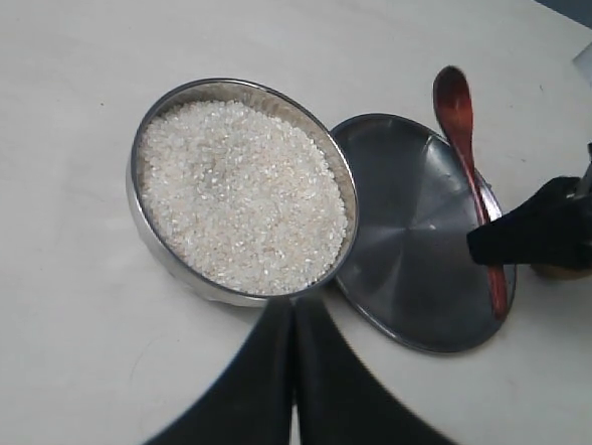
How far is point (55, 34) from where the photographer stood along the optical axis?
32.5cm

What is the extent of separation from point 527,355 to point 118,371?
0.32 m

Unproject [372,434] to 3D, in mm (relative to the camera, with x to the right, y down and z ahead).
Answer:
(10, 27, 66)

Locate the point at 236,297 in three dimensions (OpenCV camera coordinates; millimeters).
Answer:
(-29, 37, 246)

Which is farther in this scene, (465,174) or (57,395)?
(465,174)

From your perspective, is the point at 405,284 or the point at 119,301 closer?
the point at 119,301

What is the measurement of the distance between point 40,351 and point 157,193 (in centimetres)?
9.7

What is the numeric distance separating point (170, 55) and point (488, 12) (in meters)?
0.46

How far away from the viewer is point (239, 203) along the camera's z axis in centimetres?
27.7

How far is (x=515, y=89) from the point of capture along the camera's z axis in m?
0.58

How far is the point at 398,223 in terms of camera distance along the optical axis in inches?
15.72

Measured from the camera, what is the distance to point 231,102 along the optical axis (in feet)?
1.00

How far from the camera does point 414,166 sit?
433mm

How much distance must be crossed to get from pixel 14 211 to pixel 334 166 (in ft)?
0.62

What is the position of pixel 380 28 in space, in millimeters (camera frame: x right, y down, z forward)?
(87, -199, 505)

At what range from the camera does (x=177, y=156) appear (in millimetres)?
264

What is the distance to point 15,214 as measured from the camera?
0.885ft

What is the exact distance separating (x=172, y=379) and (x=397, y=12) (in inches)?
17.43

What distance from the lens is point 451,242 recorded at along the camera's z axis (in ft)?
1.37

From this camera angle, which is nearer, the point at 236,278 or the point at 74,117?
the point at 236,278

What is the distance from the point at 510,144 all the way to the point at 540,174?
0.05 meters

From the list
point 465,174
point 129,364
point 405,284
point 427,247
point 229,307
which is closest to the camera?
point 129,364

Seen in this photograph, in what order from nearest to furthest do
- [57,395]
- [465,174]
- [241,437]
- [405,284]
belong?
[241,437] → [57,395] → [405,284] → [465,174]
